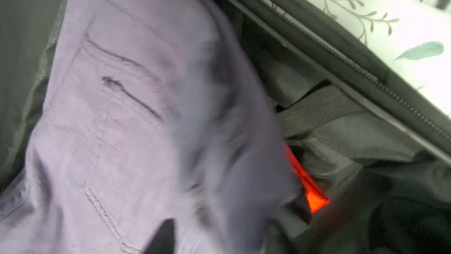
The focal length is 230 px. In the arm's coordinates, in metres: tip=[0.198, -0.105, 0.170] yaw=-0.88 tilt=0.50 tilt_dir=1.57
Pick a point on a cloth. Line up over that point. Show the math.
Cloth: at (123, 112)
Where the gripper would land: (253, 172)
Gap right in the picture ≈ -0.101 m
Gap up in the picture ≈ 0.027 m
Picture right, in the arm's axes = (cos(yaw), sin(yaw)) = (cos(-0.88), sin(-0.88)) = (0.637, -0.771)
Picture up, in the arm's axes = (-sin(yaw), cos(yaw)) = (0.771, 0.637)
Move = gap right · picture right + gap up · picture up = -0.101 · (0.637, -0.771) + 0.027 · (0.771, 0.637) = (-0.044, 0.095) m
New position = tip + move = (0.198, -0.105) + (-0.044, 0.095) = (0.154, -0.010) m
Distance to move = √((-0.044)² + 0.095²) = 0.105 m
Already lined up (within 0.02 m)? 0.105 ≥ 0.02, so no
